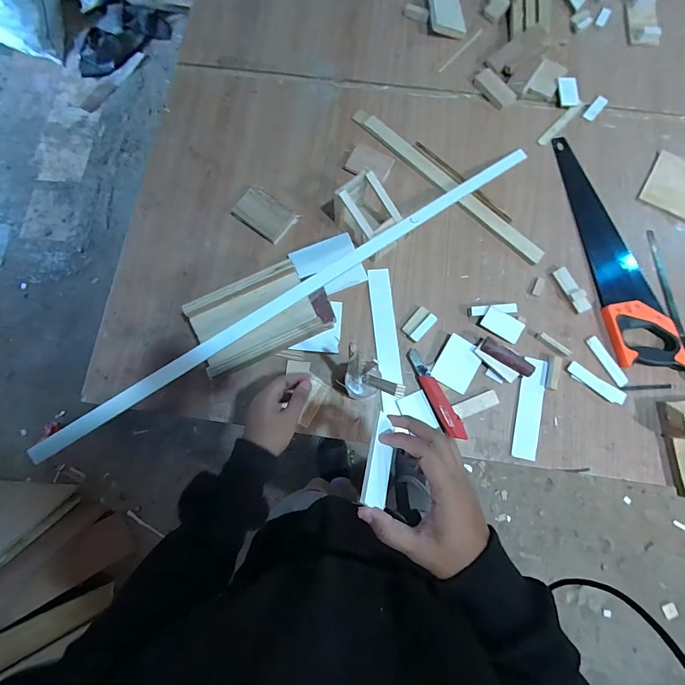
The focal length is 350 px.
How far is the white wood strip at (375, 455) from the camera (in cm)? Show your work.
Edge pixels: (386, 416), (372, 507)
True size parallel to the image plane: about 9.0 cm
Size in the image = sqrt((386 - 372)^2 + (507 - 416)^2) = 92 px
Depth = focal length * true size / size in the image = 350 * 9.0 / 92 = 34.2 cm
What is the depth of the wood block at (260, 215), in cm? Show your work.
Edge pixels: (240, 198), (288, 231)
True size parallel to the image plane: about 12.1 cm
Size in the image = sqrt((288 - 240)^2 + (231 - 198)^2) = 58 px
Depth = focal length * true size / size in the image = 350 * 12.1 / 58 = 73.0 cm
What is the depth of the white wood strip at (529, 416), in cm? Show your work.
Edge pixels: (536, 359), (522, 459)
True size parallel to the image plane: about 18.8 cm
Size in the image = sqrt((536 - 522)^2 + (459 - 359)^2) = 101 px
Depth = focal length * true size / size in the image = 350 * 18.8 / 101 = 65.1 cm
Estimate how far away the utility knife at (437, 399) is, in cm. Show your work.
Edge pixels: (408, 351), (461, 440)
True size parallel to the image plane: about 19.3 cm
Size in the image = sqrt((461 - 408)^2 + (440 - 351)^2) = 104 px
Depth = focal length * true size / size in the image = 350 * 19.3 / 104 = 65.0 cm
